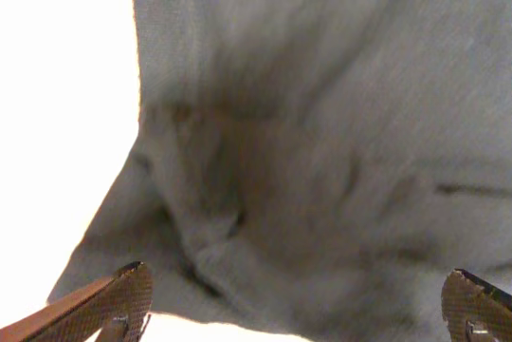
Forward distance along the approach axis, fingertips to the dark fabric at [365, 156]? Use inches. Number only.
2.4

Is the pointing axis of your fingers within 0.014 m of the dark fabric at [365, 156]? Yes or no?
no

